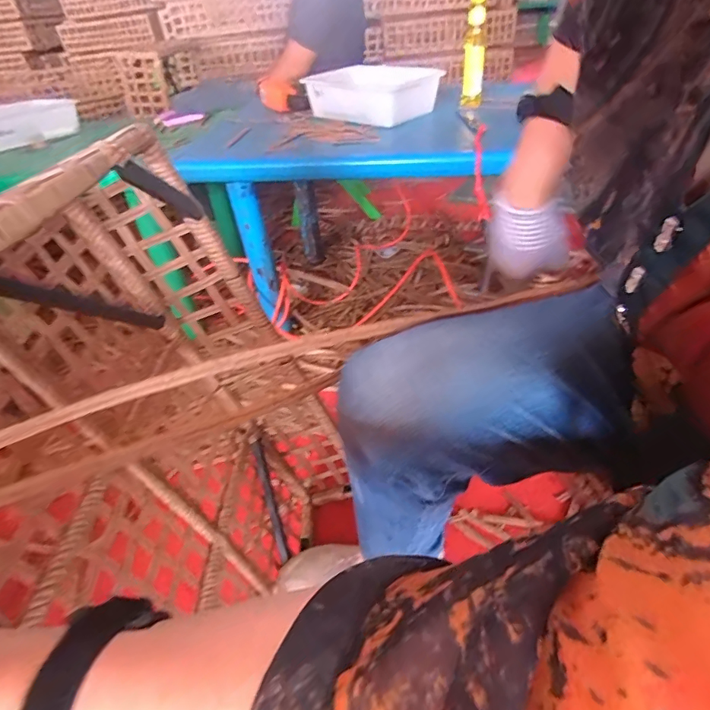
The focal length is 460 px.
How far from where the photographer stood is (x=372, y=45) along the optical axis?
7.463 ft

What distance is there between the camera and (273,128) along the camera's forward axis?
104.8 cm

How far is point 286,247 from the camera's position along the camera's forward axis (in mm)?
1777

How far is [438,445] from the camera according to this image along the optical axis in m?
0.356

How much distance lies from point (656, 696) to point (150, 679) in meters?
0.152

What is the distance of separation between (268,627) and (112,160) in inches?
14.99

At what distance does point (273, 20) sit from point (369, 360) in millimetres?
2357

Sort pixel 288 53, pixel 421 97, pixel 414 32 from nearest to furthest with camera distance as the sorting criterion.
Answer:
pixel 421 97 < pixel 288 53 < pixel 414 32

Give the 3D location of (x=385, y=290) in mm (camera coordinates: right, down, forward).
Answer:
(93, -201, 1430)

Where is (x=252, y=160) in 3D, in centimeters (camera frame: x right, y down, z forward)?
(-19.9, -37.8, 90.1)

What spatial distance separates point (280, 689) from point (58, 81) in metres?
2.712

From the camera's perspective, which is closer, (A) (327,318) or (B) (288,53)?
(A) (327,318)

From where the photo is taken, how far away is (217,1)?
2.040 meters

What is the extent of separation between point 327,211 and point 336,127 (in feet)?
3.592

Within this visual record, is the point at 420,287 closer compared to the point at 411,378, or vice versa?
the point at 411,378

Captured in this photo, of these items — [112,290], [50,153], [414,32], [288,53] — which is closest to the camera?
[112,290]

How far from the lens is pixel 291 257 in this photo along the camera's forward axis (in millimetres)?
1735

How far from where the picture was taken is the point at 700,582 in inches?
3.82

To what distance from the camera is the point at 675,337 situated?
0.206 metres

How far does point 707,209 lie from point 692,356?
63 mm

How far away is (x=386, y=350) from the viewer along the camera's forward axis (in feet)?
1.194

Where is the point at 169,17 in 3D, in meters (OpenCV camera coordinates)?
(-0.815, -1.488, 2.040)
